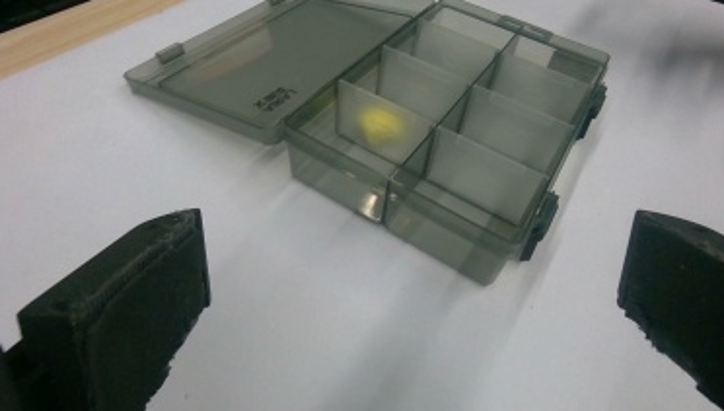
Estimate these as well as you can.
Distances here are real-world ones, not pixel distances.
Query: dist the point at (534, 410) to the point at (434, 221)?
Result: Somewhere around 9.2 centimeters.
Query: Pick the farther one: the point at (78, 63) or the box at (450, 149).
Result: That's the point at (78, 63).
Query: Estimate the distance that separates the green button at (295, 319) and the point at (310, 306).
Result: No green button in view, so I can't say.
